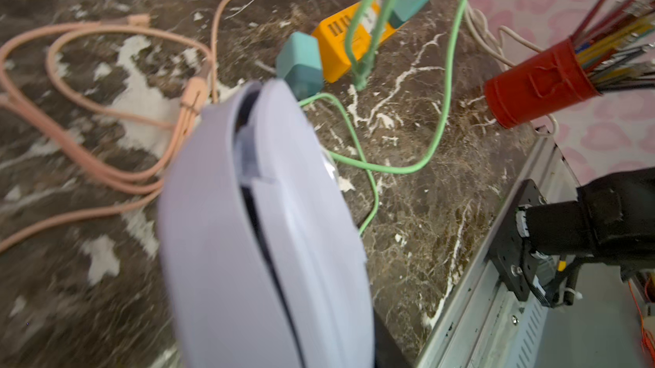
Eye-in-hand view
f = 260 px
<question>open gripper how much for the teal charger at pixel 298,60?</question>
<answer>Maybe 4.1 centimeters.</answer>
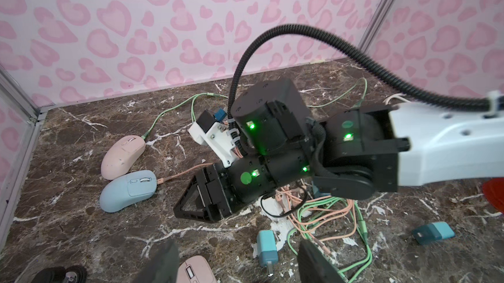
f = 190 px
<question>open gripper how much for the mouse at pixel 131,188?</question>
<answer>Maybe 5.7 centimeters.</answer>
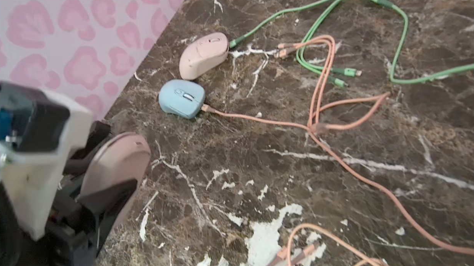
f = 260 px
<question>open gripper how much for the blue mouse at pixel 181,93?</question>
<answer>Maybe 5.8 centimeters.</answer>
